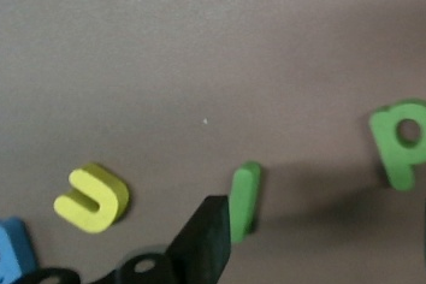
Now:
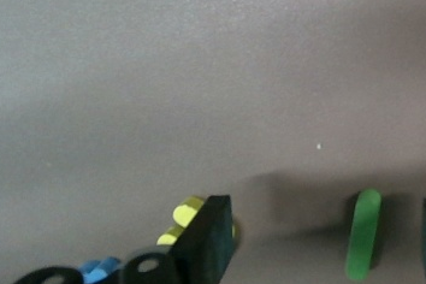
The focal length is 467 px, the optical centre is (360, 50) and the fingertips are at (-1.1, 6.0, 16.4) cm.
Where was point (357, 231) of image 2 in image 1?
[234, 199]
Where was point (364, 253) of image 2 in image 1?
[242, 219]
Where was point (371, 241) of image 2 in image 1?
[249, 208]
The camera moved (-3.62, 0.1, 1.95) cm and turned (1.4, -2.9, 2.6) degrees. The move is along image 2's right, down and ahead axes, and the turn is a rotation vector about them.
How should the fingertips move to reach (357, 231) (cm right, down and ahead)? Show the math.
Match in image 1: (234, 199)
Lens distortion: small
With the camera's turn undone = (234, 199) rotated by (-1.4, 2.9, -2.6) degrees = (265, 215)
Disparity in x = 265 − 357 = -92 px
Pixels from centre = 265 − 360 = -95 px
Depth = (focal length × move right − pixels from centre × move ahead) ÷ disparity = (467 × (-3.62) − (-95) × 1.95) ÷ (-92) = (-1690.54 − (-185.25)) ÷ (-92) = -1505.29 ÷ (-92) = 16.4 cm
Right of the camera = (x − centre x) × depth ÷ focal length = (357 − 360) × 16.4 ÷ 467 = -0.1 cm
Down from the camera = (y − centre y) × depth ÷ focal length = (231 − 50) × 16.4 ÷ 467 = 6.4 cm
Offset = (right, down, depth) − fingertips = (-0.1, 6.4, 16.4) − (-1.1, 6.0, 16.4) = (1.0, 0.4, 0.0) cm
If I closed now, would that point be between the fingertips? yes
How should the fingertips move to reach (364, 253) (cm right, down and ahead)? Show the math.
Match in image 1: (242, 219)
Lens distortion: small
With the camera's turn undone = (242, 219) rotated by (-1.4, 2.9, -2.6) degrees = (274, 235)
Disparity in x = 274 − 364 = -90 px
Pixels from centre = 274 − 360 = -86 px
Depth = (focal length × move right − pixels from centre × move ahead) ÷ disparity = (467 × (-3.62) − (-86) × 1.95) ÷ (-90) = (-1690.54 − (-167.7)) ÷ (-90) = -1522.84 ÷ (-90) = 16.9 cm
Right of the camera = (x − centre x) × depth ÷ focal length = (364 − 360) × 16.9 ÷ 467 = 0.1 cm
Down from the camera = (y − centre y) × depth ÷ focal length = (253 − 50) × 16.9 ÷ 467 = 7.3 cm
Offset = (right, down, depth) − fingertips = (0.1, 7.3, 16.9) − (-1.1, 6.0, 16.4) = (1.2, 1.3, 0.5) cm
If I closed now, would that point be between the fingertips? maybe
